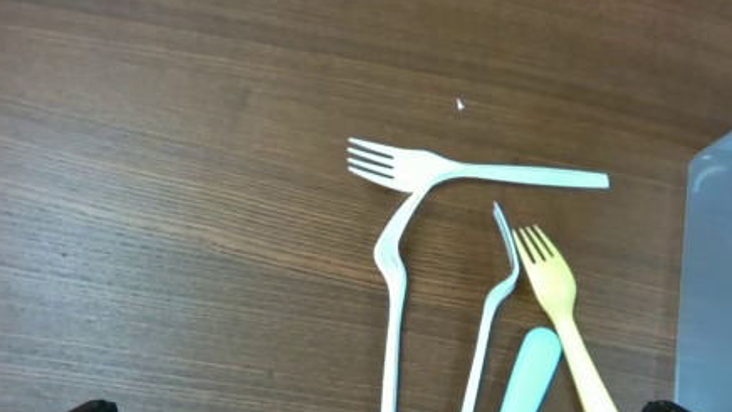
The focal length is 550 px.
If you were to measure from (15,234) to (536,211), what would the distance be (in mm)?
291

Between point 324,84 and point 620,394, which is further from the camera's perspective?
point 324,84

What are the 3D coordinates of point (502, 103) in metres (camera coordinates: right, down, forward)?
(0.088, -0.065, 0.349)

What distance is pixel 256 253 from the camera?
0.302 metres

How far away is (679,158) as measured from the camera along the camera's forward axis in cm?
35.0

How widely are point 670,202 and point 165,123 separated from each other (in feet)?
1.029

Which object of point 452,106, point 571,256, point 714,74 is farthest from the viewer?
point 714,74

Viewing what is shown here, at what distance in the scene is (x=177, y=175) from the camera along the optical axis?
31.2 cm

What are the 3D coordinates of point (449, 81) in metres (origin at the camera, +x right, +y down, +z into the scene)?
(0.053, -0.079, 0.350)

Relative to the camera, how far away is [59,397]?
0.269 metres

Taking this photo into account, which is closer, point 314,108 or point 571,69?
point 314,108

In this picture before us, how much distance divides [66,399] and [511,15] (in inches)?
13.74

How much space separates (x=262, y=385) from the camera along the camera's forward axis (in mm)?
280

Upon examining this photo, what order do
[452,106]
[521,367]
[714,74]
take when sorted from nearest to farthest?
[521,367], [452,106], [714,74]

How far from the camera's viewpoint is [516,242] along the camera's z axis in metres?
0.318

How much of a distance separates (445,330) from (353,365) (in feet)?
0.179

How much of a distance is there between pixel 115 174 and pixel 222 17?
11.8 cm

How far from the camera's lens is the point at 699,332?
313 millimetres

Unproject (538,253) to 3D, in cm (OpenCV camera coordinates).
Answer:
(10.1, 2.8, 31.6)

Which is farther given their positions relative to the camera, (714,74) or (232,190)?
(714,74)

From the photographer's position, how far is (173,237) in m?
0.301

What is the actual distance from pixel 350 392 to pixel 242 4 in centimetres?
24.5

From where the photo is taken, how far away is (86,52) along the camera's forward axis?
0.331m
